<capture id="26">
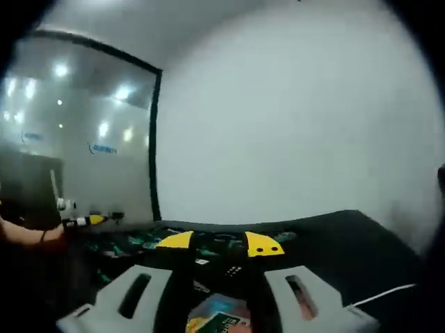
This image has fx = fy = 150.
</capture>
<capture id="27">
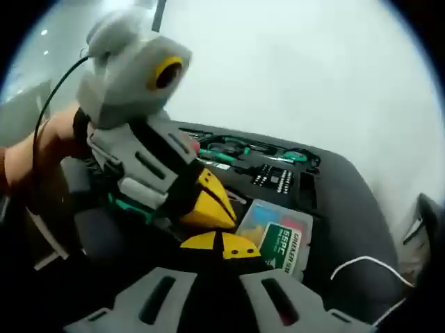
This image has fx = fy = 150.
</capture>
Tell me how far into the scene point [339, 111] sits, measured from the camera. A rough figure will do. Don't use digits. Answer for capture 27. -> seventeen inches
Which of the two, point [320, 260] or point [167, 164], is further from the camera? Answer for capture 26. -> point [167, 164]
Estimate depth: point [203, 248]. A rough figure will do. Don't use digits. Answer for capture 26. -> twelve inches
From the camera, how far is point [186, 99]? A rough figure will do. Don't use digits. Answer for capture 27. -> thirty-two inches
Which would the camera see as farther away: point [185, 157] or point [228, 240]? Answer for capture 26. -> point [185, 157]
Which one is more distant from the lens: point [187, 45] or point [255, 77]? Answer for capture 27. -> point [187, 45]
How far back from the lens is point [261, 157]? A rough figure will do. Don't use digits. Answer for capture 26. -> twenty-six inches
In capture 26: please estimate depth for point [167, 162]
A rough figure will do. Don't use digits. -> forty-two inches
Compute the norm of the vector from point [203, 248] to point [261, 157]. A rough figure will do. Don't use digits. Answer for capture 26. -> nineteen inches
